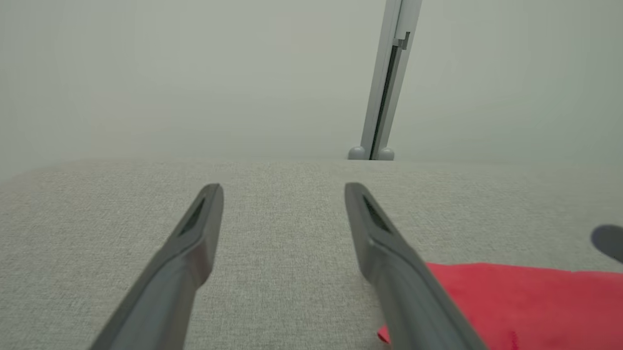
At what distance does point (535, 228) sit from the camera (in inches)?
12.24

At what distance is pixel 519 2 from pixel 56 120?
1060mm

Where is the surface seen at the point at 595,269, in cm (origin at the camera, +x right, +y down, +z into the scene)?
(24.4, 8.1, 26.5)

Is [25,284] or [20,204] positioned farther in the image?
[20,204]

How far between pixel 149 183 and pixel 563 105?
0.907 metres

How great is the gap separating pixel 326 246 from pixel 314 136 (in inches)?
20.09

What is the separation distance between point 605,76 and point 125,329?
39.69 inches

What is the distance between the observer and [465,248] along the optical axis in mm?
274

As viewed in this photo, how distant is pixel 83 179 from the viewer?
1.113 ft

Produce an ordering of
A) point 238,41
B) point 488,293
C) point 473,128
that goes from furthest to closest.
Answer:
point 473,128 → point 238,41 → point 488,293

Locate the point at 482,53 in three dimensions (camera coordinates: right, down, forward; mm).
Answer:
(374, -268, 674)

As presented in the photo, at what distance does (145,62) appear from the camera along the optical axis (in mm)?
627

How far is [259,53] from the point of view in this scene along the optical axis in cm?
64.1

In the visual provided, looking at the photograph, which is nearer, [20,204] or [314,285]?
[314,285]

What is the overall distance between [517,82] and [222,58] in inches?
26.26

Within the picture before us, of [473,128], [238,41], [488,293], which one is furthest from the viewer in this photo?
[473,128]

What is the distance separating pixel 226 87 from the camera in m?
0.670

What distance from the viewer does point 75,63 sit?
612 mm

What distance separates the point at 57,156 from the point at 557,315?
953 millimetres

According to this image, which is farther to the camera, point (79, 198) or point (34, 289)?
point (79, 198)

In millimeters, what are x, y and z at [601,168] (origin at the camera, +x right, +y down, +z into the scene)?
(453, -10, 482)

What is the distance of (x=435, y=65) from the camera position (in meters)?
0.683

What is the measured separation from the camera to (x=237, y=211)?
0.298 metres
